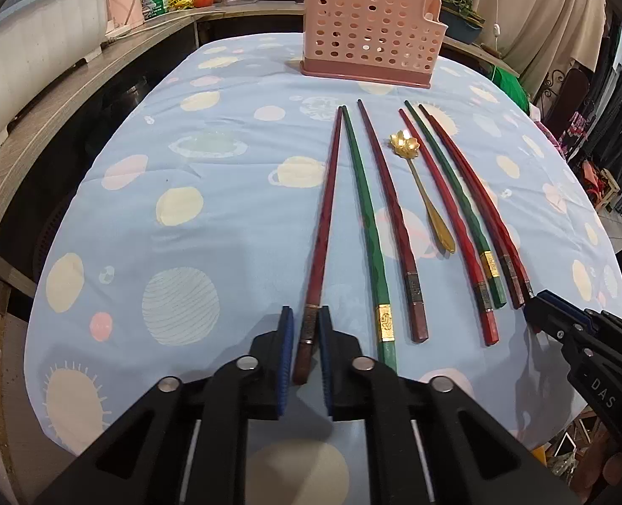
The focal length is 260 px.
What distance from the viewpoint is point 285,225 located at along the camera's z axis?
0.15m

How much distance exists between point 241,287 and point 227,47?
0.46 meters

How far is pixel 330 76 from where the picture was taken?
0.886ft

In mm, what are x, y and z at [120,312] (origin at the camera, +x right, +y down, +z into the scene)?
(-111, 36, 119)

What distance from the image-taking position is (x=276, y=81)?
0.838ft

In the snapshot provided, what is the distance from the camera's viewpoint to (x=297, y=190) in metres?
0.17

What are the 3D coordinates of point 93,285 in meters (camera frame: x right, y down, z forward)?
(-0.142, 0.023, 0.124)

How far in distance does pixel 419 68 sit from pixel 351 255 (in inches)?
11.76

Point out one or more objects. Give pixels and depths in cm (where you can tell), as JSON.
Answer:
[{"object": "pink perforated basket", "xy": [372, 28], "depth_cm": 21.1}, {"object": "blue planet-print tablecloth", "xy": [203, 242], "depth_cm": 14.6}, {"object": "wooden counter", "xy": [52, 112]}, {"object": "gold flower spoon", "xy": [424, 196], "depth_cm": 17.7}]

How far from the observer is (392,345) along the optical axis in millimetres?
122

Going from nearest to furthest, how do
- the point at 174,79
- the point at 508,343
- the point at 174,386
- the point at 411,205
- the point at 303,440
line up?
the point at 174,386 < the point at 303,440 < the point at 508,343 < the point at 411,205 < the point at 174,79

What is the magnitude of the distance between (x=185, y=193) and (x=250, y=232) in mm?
61

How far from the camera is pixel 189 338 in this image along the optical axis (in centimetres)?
11.8

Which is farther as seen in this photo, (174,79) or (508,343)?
(174,79)

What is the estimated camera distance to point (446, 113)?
0.812 feet

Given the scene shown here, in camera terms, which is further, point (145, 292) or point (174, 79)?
point (174, 79)

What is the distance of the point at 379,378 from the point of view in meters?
0.07

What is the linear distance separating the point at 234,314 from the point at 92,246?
0.12 meters
